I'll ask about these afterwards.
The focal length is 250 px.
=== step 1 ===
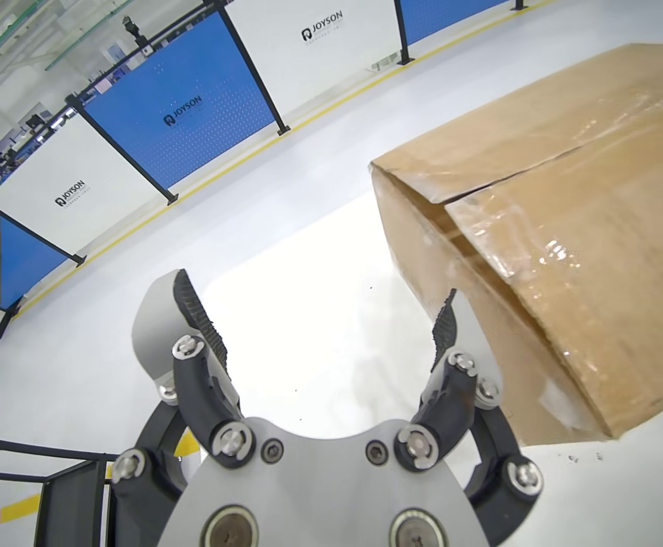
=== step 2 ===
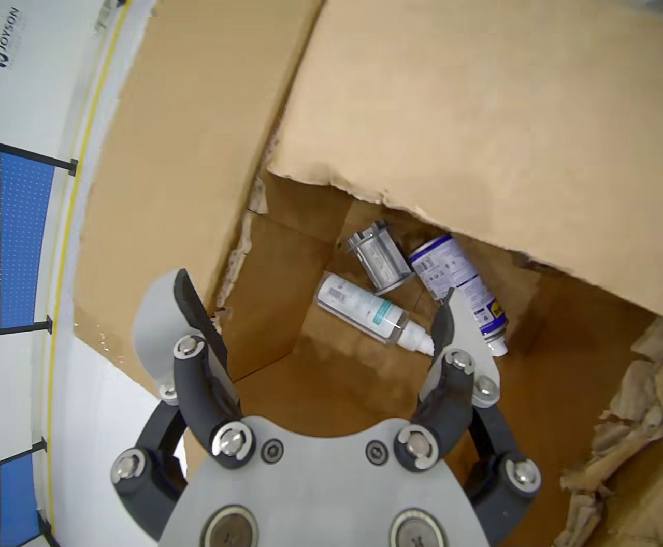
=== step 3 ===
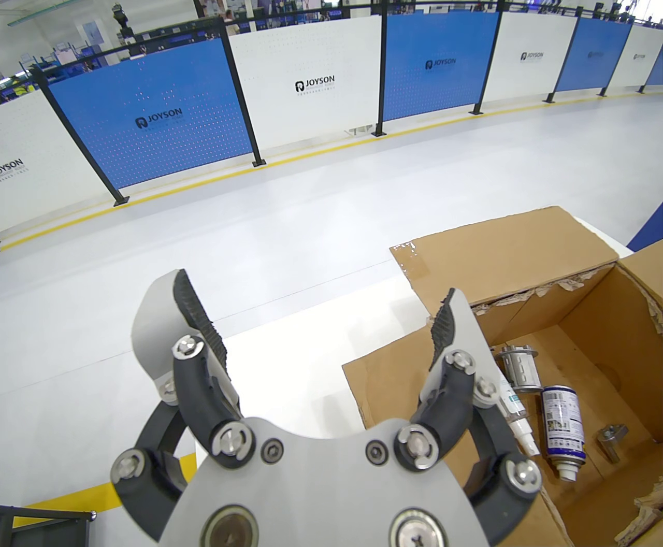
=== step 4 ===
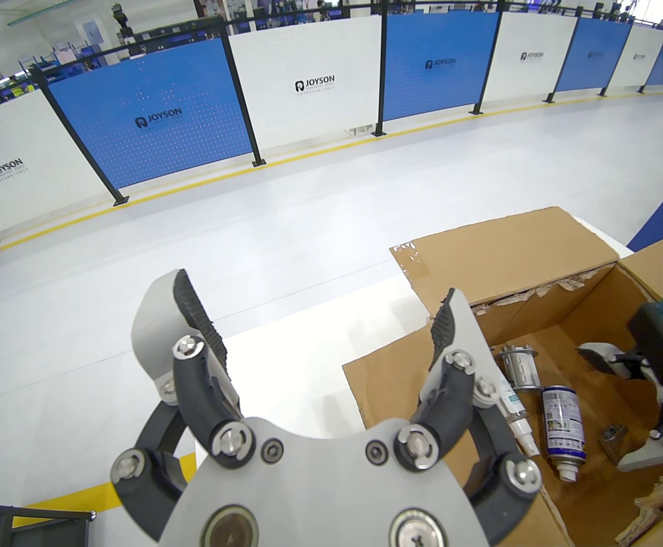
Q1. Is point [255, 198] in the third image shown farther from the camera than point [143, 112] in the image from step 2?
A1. Yep

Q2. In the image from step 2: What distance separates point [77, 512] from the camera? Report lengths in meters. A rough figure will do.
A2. 2.1

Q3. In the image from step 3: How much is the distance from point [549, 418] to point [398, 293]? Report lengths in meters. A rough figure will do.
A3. 0.3

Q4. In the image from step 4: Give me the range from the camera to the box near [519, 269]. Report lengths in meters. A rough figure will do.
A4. 0.3

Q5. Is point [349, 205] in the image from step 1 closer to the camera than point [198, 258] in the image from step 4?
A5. Yep

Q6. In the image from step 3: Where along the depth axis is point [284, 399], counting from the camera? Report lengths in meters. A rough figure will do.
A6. 0.4

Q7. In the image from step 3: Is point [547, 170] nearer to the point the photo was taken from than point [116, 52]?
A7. Nope

